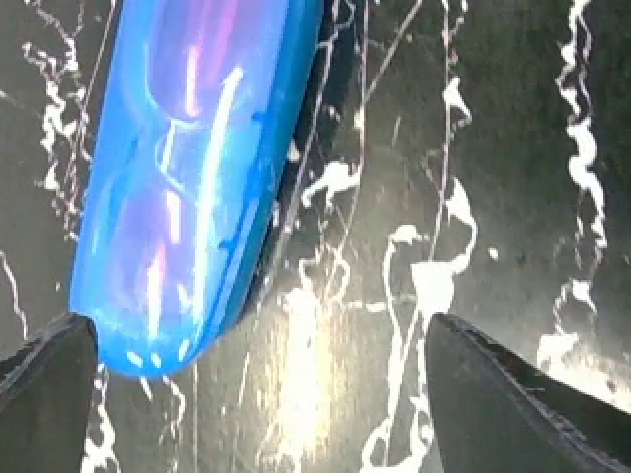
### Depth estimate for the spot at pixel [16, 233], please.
The spot at pixel [16, 233] sits about 31.5 centimeters away.

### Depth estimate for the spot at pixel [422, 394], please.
The spot at pixel [422, 394] sits about 26.9 centimeters away.

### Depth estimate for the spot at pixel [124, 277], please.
The spot at pixel [124, 277] sits about 25.6 centimeters away.

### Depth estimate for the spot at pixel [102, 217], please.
The spot at pixel [102, 217] sits about 25.7 centimeters away.

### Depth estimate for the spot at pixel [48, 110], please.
The spot at pixel [48, 110] sits about 29.7 centimeters away.

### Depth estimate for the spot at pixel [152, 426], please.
The spot at pixel [152, 426] sits about 31.2 centimeters away.

